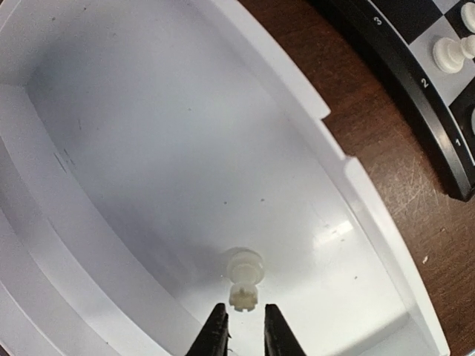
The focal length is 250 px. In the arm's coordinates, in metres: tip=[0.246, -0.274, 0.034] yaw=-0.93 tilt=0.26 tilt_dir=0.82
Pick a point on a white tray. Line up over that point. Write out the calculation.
White tray: pixel (167, 144)
Going straight down, the gripper lands at: (249, 286)
Gap right in the image ≈ -0.036 m
Gap up in the image ≈ 0.068 m
Image right, in the arm's axes = (cos(yaw), sin(yaw)) = (cos(-0.93), sin(-0.93)) = (0.598, -0.802)
Image up, in the arm's axes = (-sin(yaw), cos(yaw)) = (0.802, 0.598)
Move = gap right × image right + gap up × image up = -0.036 × (0.598, -0.802) + 0.068 × (0.802, 0.598) = (0.033, 0.070) m
New position = tip + move = (0.246, -0.274) + (0.033, 0.070) = (0.279, -0.204) m
Length of the move = √(0.033² + 0.070²) = 0.077 m
Lined up to begin with (within 0.02 m)? 0.077 ≥ 0.02, so no
